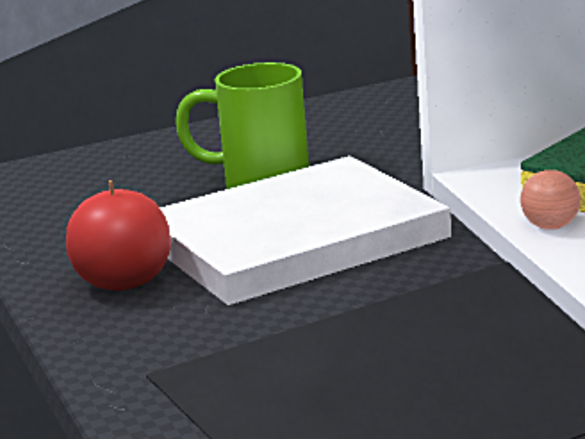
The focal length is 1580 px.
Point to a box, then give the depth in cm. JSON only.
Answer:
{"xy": [300, 227], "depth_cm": 109.6}

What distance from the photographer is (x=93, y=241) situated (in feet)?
3.42

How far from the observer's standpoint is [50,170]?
1.31 meters

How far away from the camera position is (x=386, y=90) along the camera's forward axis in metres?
1.44

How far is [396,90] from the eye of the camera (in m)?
1.43

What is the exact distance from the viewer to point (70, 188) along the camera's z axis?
4.170 feet

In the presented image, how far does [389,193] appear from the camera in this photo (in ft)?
3.74

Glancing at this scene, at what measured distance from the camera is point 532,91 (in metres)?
1.19

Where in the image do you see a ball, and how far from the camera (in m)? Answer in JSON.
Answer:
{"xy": [550, 198], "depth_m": 1.049}
